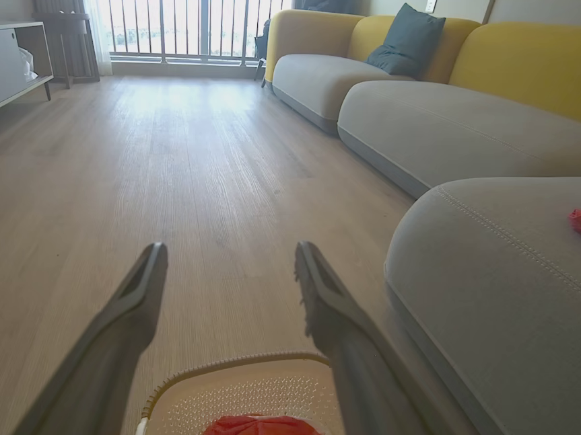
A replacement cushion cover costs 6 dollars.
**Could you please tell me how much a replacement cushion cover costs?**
A replacement cushion cover costs 6 dollars.

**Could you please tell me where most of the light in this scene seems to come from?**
The window at the back

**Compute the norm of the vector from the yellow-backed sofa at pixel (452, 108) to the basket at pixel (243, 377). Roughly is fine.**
1.1 metres

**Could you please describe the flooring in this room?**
Light wood-look flooring

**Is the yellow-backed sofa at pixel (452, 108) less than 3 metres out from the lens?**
yes

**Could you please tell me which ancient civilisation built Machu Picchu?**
Machu Picchu was built by the Inca civilisation.

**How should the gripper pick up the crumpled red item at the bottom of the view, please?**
Pinch a raised fold gently

